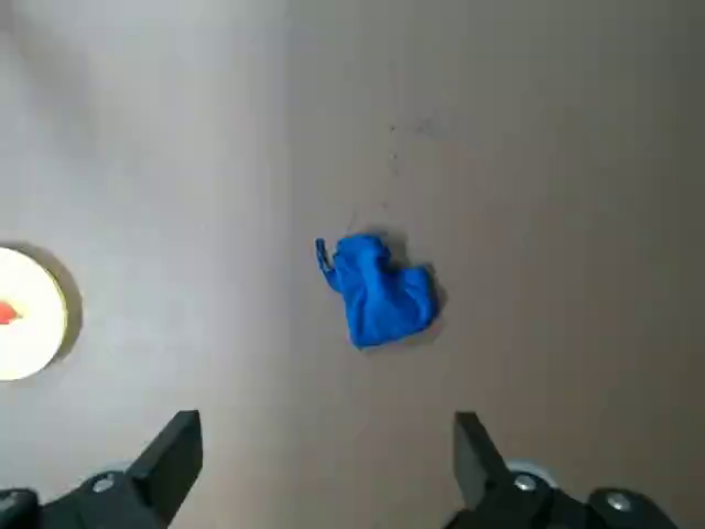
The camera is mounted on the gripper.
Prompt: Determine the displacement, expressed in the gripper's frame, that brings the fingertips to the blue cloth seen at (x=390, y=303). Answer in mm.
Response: Shift 52 mm right, 35 mm down and 374 mm forward.

